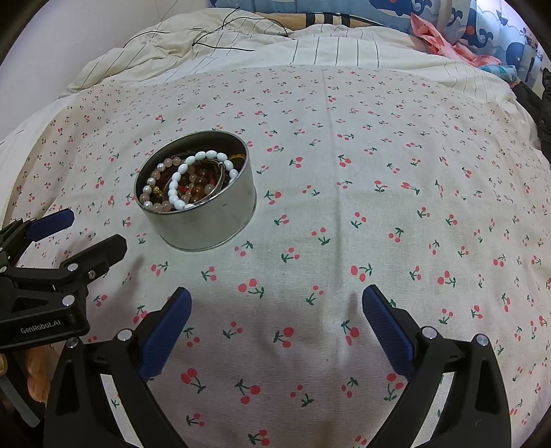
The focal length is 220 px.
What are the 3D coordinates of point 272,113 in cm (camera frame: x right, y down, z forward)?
(-0.5, -14.8, 26.2)

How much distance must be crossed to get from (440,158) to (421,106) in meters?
0.15

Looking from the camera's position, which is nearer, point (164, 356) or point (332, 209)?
point (164, 356)

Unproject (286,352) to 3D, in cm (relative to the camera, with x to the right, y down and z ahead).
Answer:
(0.6, 7.6, 11.1)

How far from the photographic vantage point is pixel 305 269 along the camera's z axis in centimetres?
14.1

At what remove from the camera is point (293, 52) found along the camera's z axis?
43.3 centimetres

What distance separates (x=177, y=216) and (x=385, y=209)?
0.496 ft

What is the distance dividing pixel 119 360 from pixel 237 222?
0.12 m

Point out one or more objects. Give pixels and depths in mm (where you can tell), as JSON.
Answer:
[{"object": "tin", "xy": [213, 226], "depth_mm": 147}, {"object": "white bracelet", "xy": [178, 191]}]

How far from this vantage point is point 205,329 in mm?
126

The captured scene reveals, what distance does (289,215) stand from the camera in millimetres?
164

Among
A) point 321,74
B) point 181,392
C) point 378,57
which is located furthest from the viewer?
point 378,57

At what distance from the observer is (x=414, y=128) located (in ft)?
0.71

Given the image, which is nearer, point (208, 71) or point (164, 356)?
point (164, 356)

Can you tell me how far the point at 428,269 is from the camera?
13.0 cm

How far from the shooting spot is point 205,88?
1.099 ft

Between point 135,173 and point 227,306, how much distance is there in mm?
195

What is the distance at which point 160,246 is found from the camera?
0.537ft
